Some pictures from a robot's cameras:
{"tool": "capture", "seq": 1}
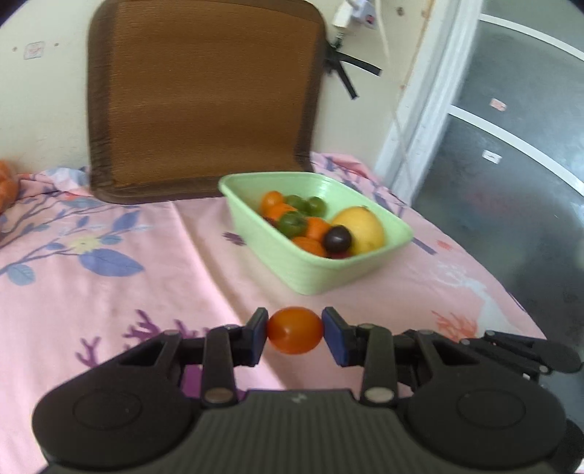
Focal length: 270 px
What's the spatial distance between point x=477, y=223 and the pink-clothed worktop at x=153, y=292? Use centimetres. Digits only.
60.3
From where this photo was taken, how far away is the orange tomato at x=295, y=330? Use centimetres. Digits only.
13.6
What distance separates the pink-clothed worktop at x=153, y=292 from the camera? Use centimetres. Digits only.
19.2
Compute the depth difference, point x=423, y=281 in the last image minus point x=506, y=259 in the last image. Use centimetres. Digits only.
-14.4
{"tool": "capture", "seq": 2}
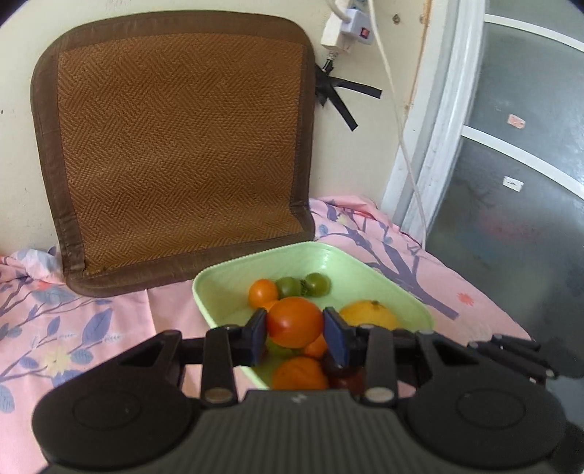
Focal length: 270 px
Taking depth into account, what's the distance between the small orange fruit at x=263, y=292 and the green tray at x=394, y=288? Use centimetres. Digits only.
13.0
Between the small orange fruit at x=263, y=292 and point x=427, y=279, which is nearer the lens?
small orange fruit at x=263, y=292
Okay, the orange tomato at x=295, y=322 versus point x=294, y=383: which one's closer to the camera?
orange tomato at x=295, y=322
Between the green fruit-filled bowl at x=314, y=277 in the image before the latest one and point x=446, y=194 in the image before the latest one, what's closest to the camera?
green fruit-filled bowl at x=314, y=277 in the image before the latest one
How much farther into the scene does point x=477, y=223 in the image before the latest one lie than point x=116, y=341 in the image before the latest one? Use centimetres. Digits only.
35.6
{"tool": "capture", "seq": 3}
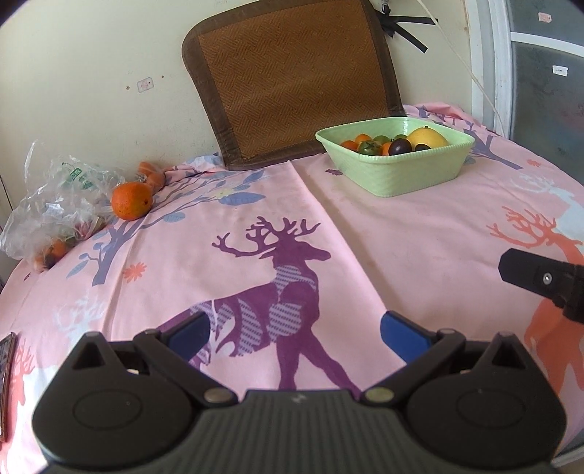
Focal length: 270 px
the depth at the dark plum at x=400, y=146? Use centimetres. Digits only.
27.0
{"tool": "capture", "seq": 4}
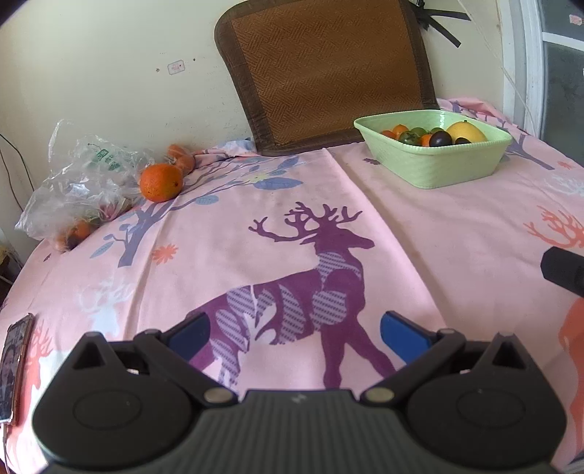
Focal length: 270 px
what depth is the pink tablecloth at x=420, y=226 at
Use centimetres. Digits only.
22.4
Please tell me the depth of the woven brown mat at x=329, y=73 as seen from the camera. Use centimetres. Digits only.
43.0
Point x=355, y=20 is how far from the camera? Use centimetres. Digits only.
36.2
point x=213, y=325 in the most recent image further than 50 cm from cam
no
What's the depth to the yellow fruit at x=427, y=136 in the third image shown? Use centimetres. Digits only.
27.5
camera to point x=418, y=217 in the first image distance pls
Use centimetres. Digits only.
48.9
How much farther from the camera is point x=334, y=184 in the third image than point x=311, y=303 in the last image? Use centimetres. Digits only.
13.8
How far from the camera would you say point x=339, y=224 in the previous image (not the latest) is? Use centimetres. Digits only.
26.0
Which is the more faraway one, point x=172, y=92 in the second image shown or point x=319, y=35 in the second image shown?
point x=319, y=35 in the second image shown
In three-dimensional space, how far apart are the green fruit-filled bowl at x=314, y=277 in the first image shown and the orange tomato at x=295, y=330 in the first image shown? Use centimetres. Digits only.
8.3
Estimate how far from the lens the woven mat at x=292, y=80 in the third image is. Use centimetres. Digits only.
44.5
